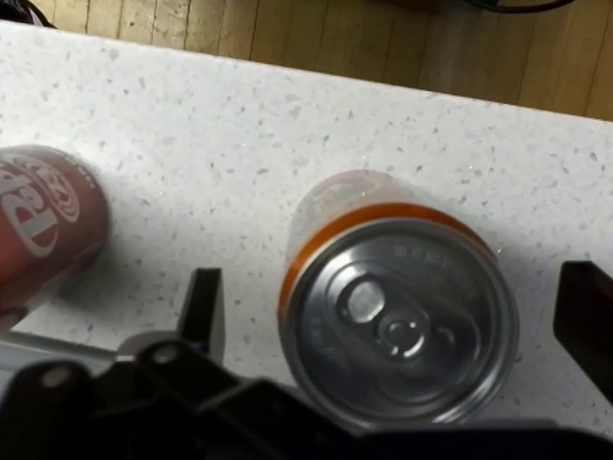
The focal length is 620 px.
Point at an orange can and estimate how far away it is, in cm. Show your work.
Location: (398, 308)
Opposite edges: (278, 304), (509, 288)
Size in pixels = √((509 - 278)² + (304 - 288)²) = 232 px
Real size ≈ 5.3 cm
Distance from the camera = focal length × real size / size in pixels = 620 × 5.3 / 232 = 14.2 cm
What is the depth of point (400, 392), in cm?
14.8
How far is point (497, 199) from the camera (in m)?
0.243
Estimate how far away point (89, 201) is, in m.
0.232
